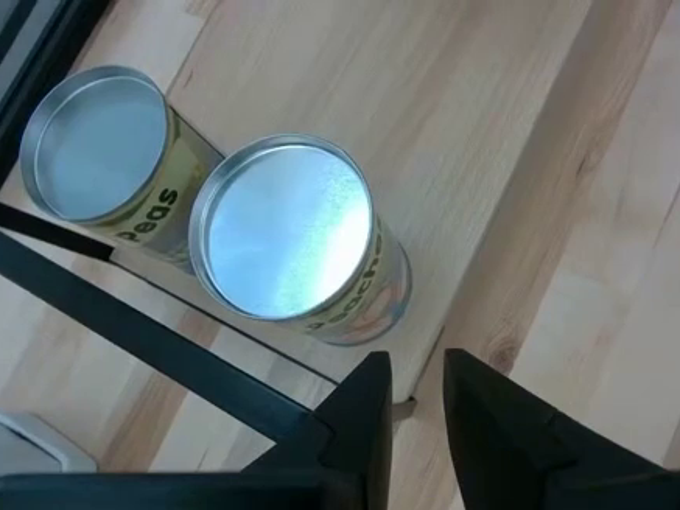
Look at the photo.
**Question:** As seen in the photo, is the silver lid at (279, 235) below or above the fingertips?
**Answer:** above

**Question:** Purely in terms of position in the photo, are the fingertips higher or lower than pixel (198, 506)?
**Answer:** higher

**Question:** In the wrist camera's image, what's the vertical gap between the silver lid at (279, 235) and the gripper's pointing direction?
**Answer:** up: 11 millimeters

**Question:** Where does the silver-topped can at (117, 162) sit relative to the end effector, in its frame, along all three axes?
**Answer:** left: 110 millimeters, up: 33 millimeters and forward: 106 millimeters

